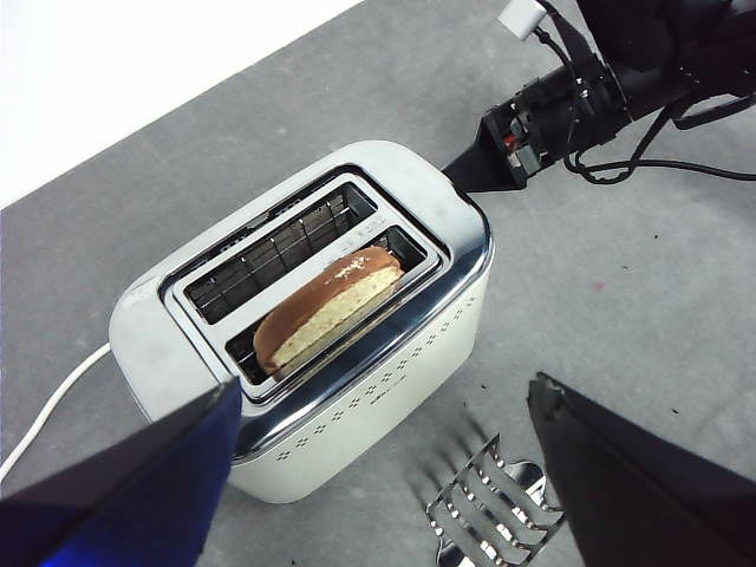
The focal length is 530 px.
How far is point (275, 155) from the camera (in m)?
0.648
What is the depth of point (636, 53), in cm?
35.1
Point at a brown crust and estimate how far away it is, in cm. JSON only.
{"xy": [347, 271], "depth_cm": 29.9}
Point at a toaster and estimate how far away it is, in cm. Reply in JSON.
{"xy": [184, 321], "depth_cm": 34.4}
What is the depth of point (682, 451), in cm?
9.2
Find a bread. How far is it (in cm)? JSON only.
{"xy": [313, 313], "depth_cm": 29.5}
